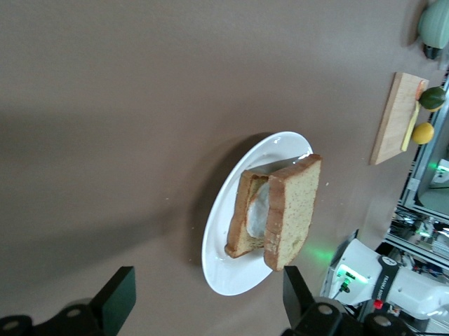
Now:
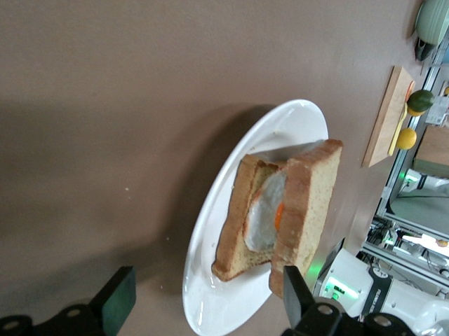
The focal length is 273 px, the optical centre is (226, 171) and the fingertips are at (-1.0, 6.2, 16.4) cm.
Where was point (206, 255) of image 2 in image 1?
[219, 240]
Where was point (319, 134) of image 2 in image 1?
[304, 150]
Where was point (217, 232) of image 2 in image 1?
[227, 223]
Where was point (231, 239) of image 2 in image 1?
[236, 229]
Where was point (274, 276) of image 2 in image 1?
[267, 254]
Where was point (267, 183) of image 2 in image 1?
[261, 189]
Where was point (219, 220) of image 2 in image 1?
[227, 215]
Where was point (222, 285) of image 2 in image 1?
[232, 261]
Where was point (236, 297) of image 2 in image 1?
[243, 270]
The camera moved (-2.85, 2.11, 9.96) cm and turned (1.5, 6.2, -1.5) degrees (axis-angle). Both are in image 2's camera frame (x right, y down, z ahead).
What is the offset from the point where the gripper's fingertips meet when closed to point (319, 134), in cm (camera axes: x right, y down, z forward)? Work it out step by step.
Same point in image 1: (304, 150)
Lens distortion: small
Corrected for the turn = (304, 150) rotated by (-1.5, -6.2, 1.5) degrees = (273, 159)
Shift in x = 273 - 319 = -46 px
Pixels from centre = 273 - 226 = 47 px
Depth = (focal length × move right - pixels from centre × move ahead) / shift = (273 × (-2.85) - 47 × 9.96) / (-46) = (-778.05 - 468.12) / (-46) = -1246.17 / (-46) = 27.1 cm
Right of the camera = (x - centre x) × depth / focal length = (319 - 226) × 27.1 / 273 = 9.2 cm
Down from the camera = (y - centre y) × depth / focal length = (134 - 171) × 27.1 / 273 = -3.7 cm
Offset = (right, down, depth) - fingertips = (9.2, -3.7, 27.1) - (-1.0, 6.2, 16.4) = (10.2, -9.9, 10.7) cm
Between the fingers? no
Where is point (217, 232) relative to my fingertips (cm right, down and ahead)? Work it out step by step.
Same point in image 1: (227, 223)
Lens distortion: small
Corrected for the turn = (227, 223) rotated by (-1.5, -6.2, 1.5) degrees = (196, 230)
Shift in x = 196 - 217 = -21 px
Pixels from centre = 196 - 226 = -30 px
Depth = (focal length × move right - pixels from centre × move ahead) / shift = (273 × (-2.85) - (-30) × 9.96) / (-21) = (-778.05 - (-298.8)) / (-21) = -479.25 / (-21) = 22.8 cm
Right of the camera = (x - centre x) × depth / focal length = (217 - 226) × 22.8 / 273 = -0.8 cm
Down from the camera = (y - centre y) × depth / focal length = (232 - 171) × 22.8 / 273 = 5.1 cm
Offset = (right, down, depth) - fingertips = (-0.8, 5.1, 22.8) - (-1.0, 6.2, 16.4) = (0.2, -1.1, 6.4) cm
Between the fingers? no
